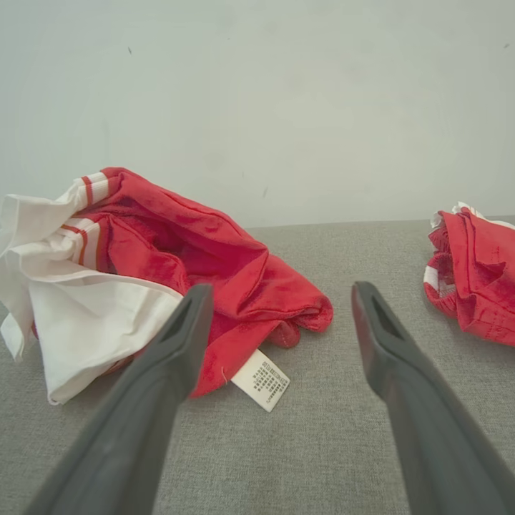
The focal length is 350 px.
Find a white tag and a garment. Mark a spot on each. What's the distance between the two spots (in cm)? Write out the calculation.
White tag: at (260, 378), depth ≈ 22.8 cm
Garment: at (101, 252), depth ≈ 24.7 cm
Difference in the image plane ≈ 14.1 cm
Depth difference = 24.7 - 22.8 = 1.9 cm
Distance = √(difference in the image plane² + depth difference²) = √(14.1² + 1.9²) = 14.2 cm
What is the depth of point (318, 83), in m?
0.56
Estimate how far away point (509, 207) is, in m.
0.62
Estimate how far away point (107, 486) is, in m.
0.06
